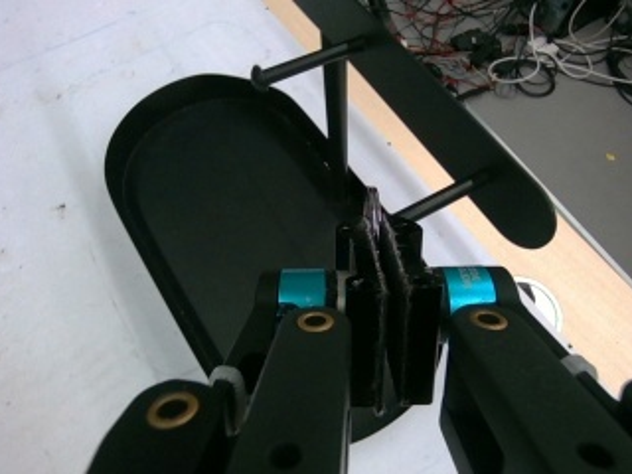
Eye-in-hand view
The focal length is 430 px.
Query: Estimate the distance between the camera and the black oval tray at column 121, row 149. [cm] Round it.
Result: I'd say 33 centimetres.
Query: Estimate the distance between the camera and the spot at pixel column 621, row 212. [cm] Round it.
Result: I'd say 114 centimetres.
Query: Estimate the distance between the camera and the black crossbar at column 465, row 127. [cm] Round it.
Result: I'd say 13 centimetres.
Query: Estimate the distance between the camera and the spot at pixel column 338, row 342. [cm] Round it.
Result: I'd say 7 centimetres.
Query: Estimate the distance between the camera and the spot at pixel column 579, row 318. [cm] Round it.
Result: I'd say 31 centimetres.
